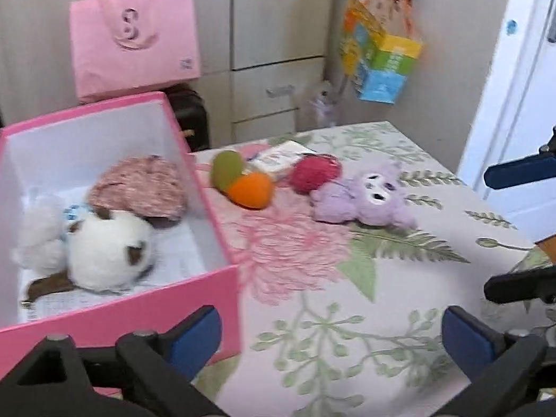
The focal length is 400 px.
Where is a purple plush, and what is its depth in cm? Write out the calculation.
Pixel: (371, 199)
Edge pixels: (314, 219), (404, 194)
Apparent size = √((404 - 314)² + (219 - 194)²) = 93 px
Physical size ≈ 10.5 cm
Distance = focal length × physical size / apparent size = 400 × 10.5 / 93 = 45.2 cm
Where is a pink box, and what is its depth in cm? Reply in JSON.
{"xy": [58, 153], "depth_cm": 38.3}
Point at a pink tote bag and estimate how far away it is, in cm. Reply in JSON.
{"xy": [135, 41], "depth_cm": 79.7}
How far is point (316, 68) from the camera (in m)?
1.31
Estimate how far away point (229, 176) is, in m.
0.45
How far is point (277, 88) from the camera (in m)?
1.27
